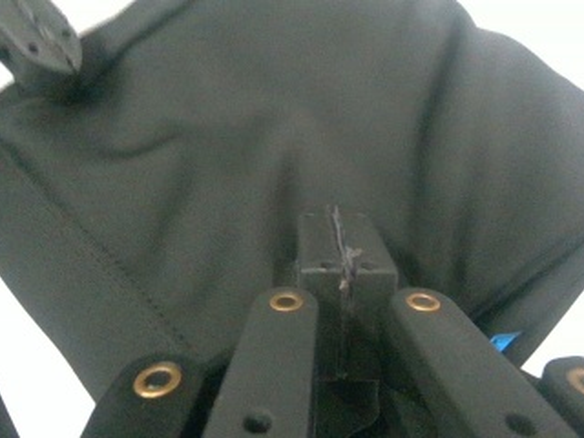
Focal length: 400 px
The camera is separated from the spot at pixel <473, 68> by 15 cm.
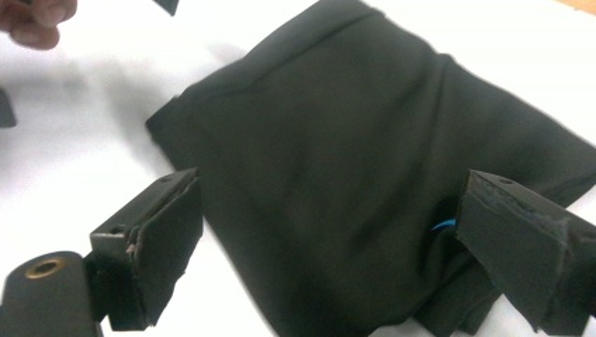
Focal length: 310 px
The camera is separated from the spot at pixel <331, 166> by 16 cm.
